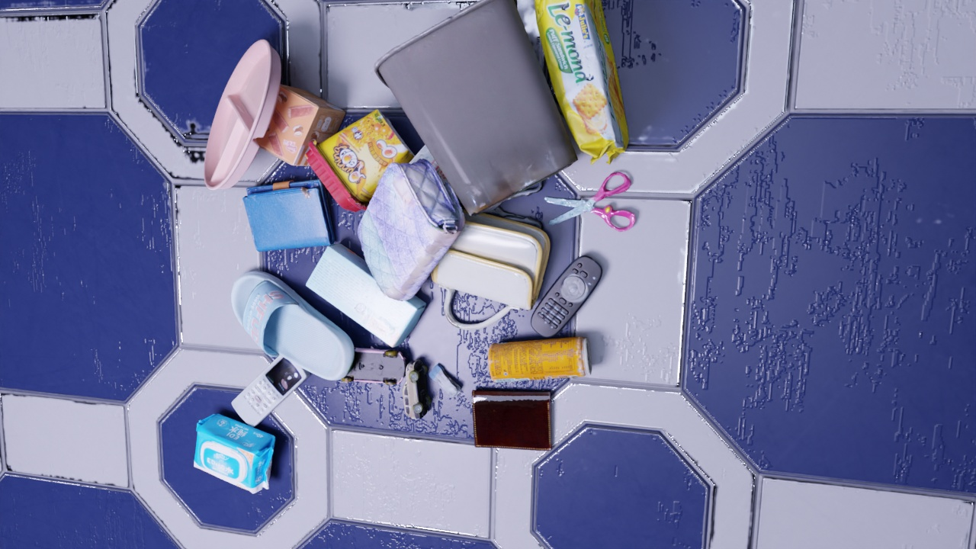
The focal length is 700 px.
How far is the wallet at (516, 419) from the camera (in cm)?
106.7
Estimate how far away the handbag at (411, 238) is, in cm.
98.2
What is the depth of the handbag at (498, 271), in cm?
102.1
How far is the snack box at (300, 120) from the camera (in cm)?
103.7
